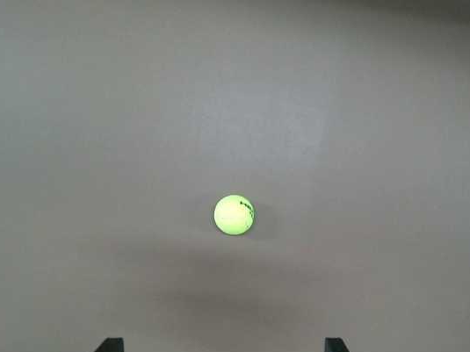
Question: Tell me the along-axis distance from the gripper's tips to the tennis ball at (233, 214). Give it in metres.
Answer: 0.383

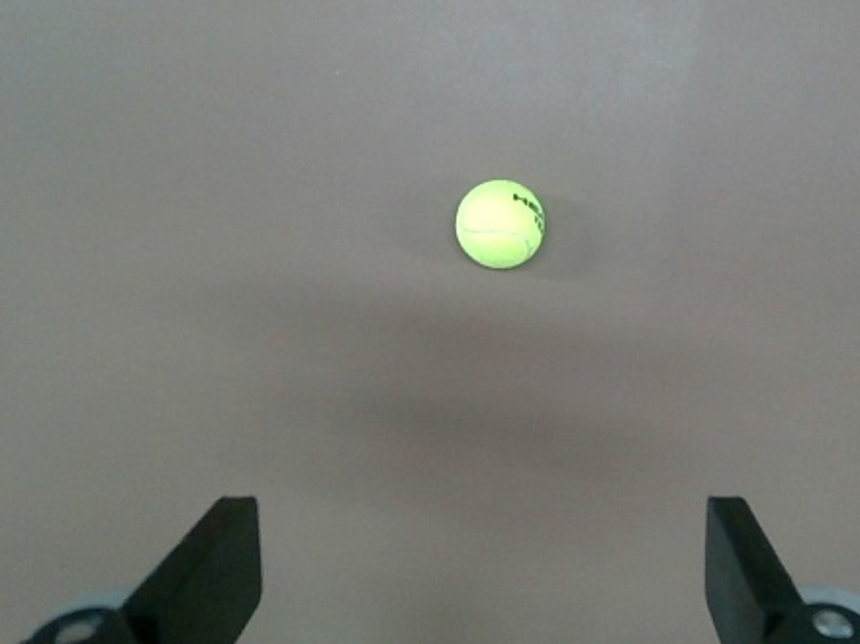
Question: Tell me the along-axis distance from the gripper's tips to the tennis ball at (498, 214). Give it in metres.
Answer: 0.385

